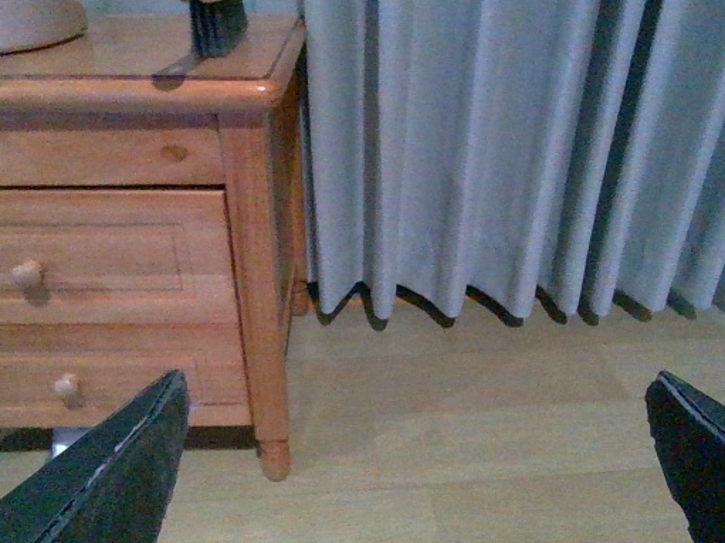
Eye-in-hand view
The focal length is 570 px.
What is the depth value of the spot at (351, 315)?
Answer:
106.5 cm
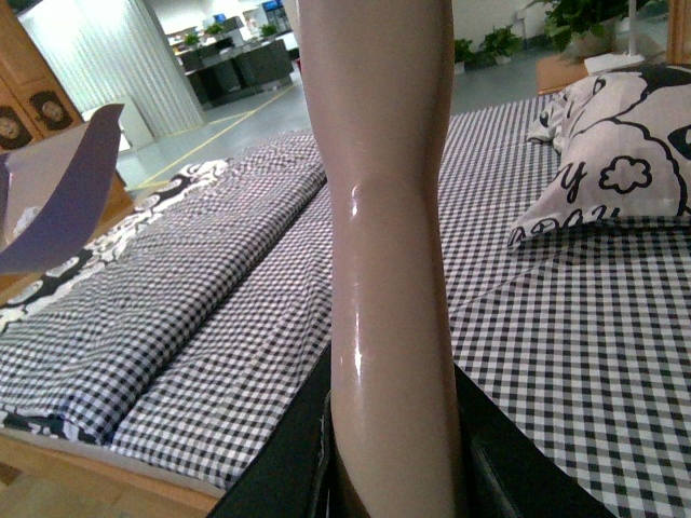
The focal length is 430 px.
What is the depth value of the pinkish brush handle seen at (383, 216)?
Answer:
8.3 cm
